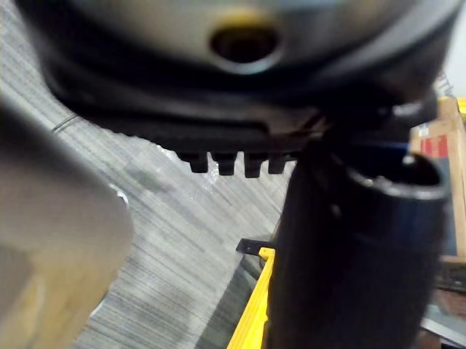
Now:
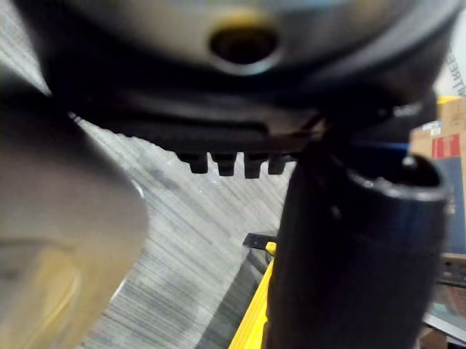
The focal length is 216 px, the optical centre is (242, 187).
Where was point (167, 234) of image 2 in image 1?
[157, 243]
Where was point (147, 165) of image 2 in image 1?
[135, 173]
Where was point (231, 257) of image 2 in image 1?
[224, 264]
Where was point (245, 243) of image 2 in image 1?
[238, 249]
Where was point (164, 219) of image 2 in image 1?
[154, 228]
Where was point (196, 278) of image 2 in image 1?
[189, 287]
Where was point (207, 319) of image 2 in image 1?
[200, 328]
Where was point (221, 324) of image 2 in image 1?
[215, 333]
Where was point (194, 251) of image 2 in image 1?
[186, 260]
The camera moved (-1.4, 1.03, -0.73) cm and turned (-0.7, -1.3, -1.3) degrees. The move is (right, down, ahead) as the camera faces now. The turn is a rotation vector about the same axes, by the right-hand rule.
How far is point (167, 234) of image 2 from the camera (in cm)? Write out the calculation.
Match in image 1: (157, 243)
Lens distortion: small
Without the rotation = (157, 243) rotated by (0.7, 1.3, 1.3) degrees = (162, 238)
Shift in x = 162 - 167 = -5 px, too small to triangulate
Depth ≈ 68.8 cm
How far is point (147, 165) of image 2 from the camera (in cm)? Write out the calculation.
Match in image 1: (135, 173)
Lens distortion: small
Without the rotation = (135, 173) rotated by (0.7, 1.3, 1.3) degrees = (141, 168)
Shift in x = 141 - 147 = -6 px, too small to triangulate
Depth ≈ 66.3 cm
